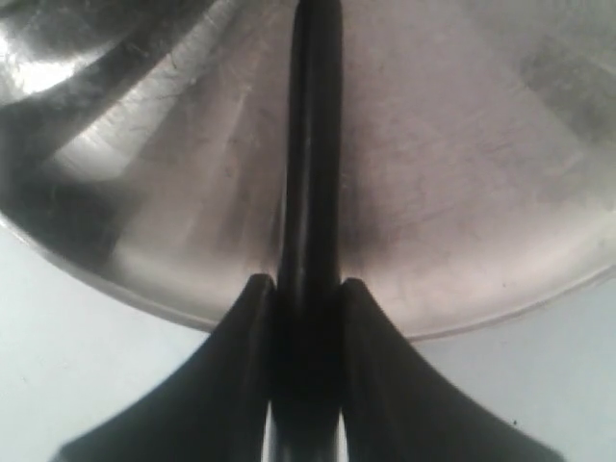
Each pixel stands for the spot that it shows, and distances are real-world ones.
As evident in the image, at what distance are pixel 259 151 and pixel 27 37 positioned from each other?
6.5 cm

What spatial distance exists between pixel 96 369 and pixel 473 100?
0.426 ft

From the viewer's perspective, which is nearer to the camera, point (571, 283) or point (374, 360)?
point (374, 360)

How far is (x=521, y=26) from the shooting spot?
0.395 ft

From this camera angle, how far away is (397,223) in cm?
13.0

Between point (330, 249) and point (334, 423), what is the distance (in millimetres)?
38

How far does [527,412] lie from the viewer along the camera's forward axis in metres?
0.141

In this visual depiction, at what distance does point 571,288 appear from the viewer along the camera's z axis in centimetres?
12.8

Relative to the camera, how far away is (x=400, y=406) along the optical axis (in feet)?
0.221

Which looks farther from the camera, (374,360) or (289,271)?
(289,271)

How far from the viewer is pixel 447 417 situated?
0.065 metres

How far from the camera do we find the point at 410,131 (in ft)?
0.413

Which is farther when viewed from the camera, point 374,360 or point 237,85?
point 237,85

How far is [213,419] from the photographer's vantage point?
0.064 meters

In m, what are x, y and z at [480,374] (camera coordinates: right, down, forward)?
(0.051, 0.048, 0.139)

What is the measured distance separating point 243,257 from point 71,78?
0.212ft

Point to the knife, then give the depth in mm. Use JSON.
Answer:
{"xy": [309, 144], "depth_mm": 112}

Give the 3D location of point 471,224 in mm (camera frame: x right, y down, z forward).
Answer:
(45, 4, 129)
